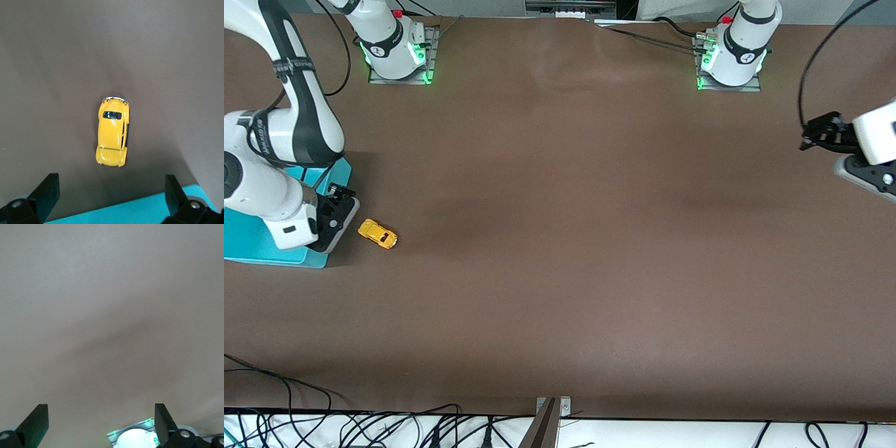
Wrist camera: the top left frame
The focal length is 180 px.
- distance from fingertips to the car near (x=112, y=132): 9.7 cm.
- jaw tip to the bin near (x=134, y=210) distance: 15.9 cm.
